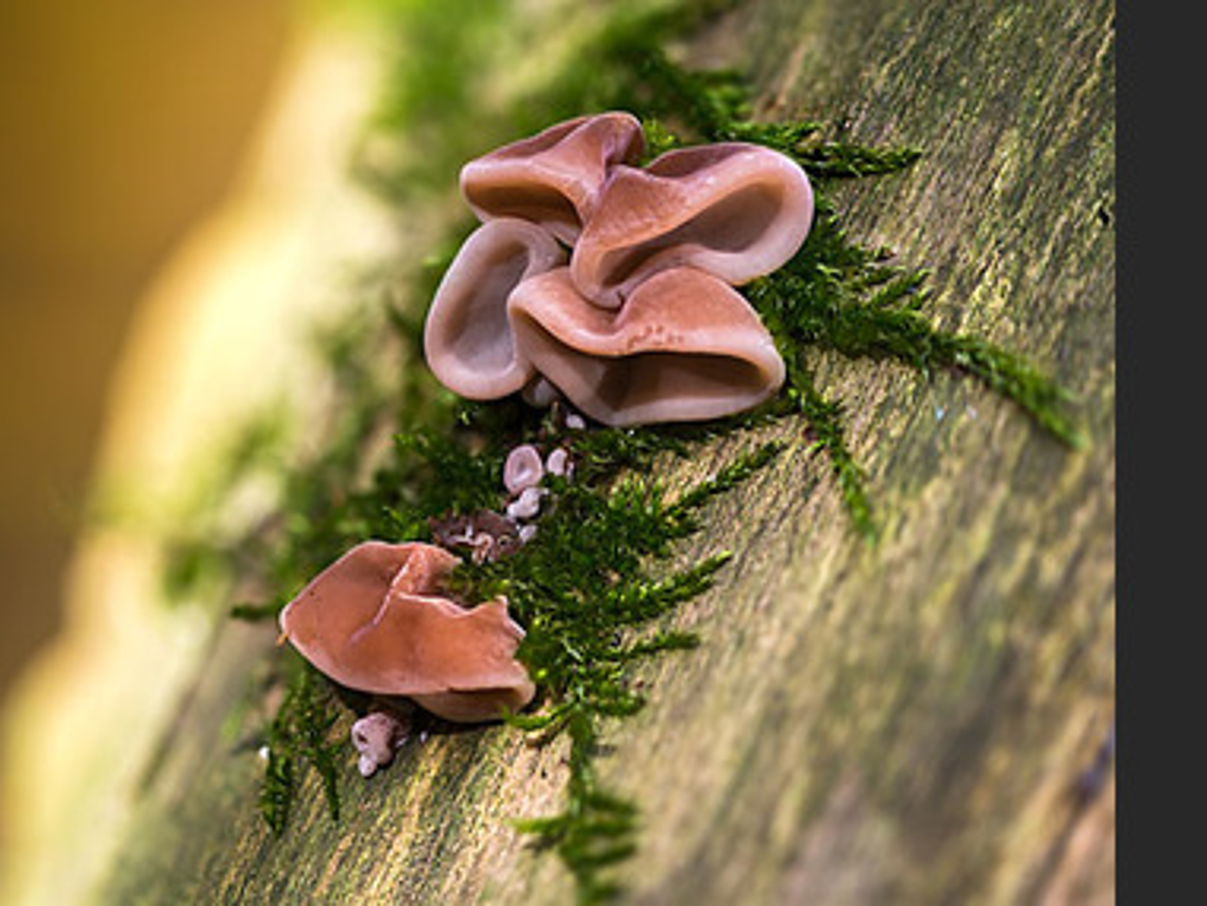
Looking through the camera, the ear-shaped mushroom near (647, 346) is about 0.236 metres away.
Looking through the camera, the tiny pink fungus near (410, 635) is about 0.240 metres away.
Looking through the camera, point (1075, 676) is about 0.194 metres away.
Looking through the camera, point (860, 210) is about 0.256 metres away.
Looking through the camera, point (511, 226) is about 0.258 metres away.
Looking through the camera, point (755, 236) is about 0.247 metres away.
